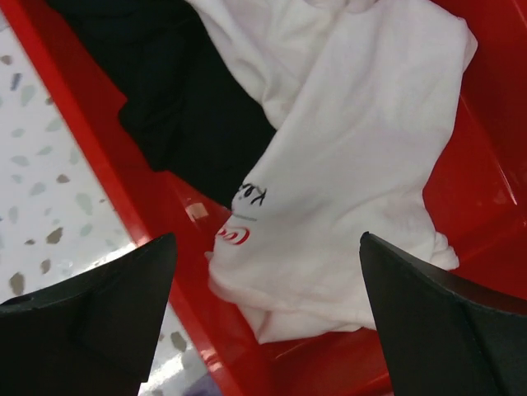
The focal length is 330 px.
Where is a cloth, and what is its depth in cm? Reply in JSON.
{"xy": [342, 172], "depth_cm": 20.9}
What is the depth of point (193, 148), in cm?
26.1
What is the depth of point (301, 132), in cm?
19.7
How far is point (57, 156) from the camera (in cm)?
28.4
